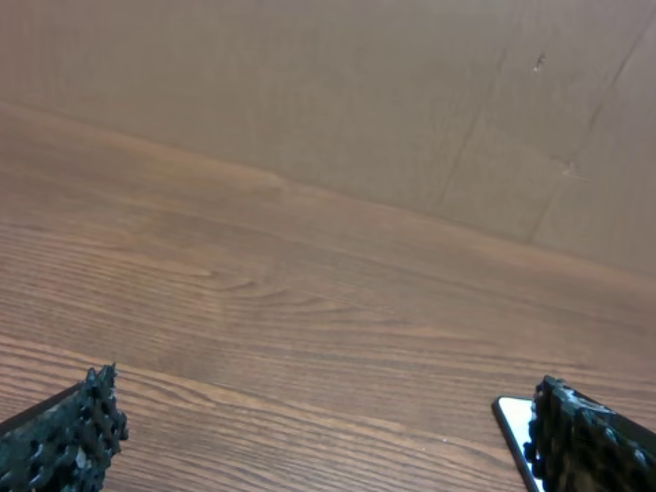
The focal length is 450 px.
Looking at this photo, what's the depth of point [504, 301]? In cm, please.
Somewhere near 48.8 centimeters.

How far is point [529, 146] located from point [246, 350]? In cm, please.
Looks like 46.9 centimeters.

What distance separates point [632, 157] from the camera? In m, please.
It's 0.588 meters away.

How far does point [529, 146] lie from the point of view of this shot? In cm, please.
58.9 centimeters from the camera.

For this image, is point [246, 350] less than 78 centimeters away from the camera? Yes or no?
yes

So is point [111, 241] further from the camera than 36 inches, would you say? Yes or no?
no

